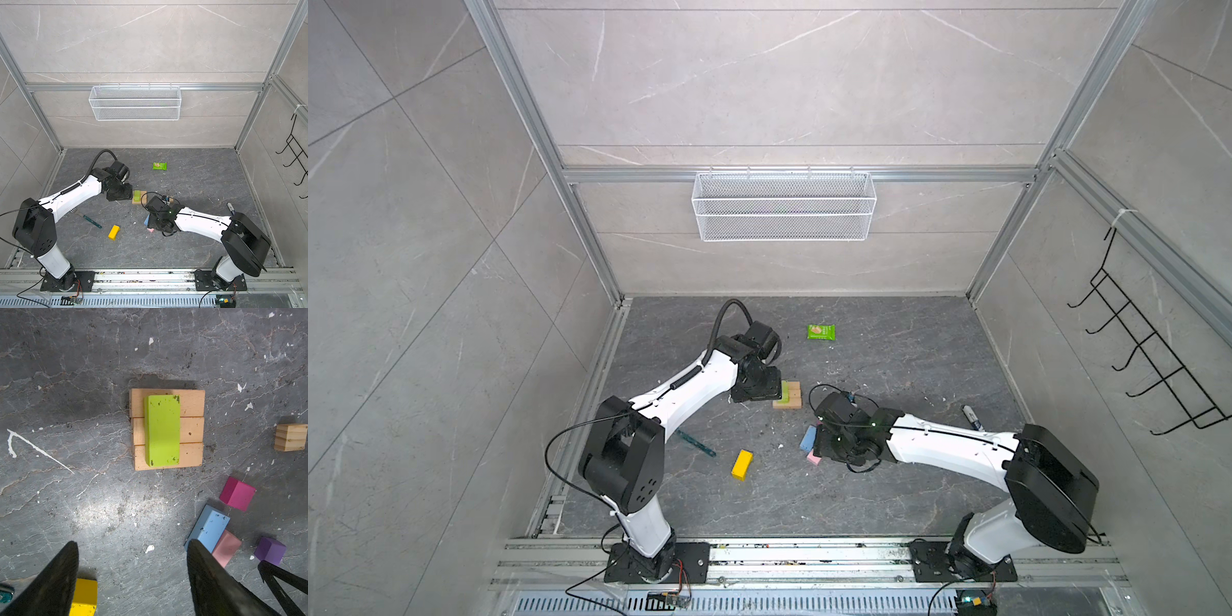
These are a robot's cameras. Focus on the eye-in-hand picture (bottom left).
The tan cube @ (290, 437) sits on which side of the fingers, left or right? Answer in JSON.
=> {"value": "right"}
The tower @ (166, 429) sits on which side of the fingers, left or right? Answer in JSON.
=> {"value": "right"}
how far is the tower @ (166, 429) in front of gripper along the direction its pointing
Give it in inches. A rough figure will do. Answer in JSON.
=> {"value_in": 4}
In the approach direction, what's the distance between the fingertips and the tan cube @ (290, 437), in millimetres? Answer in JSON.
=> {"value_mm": 127}
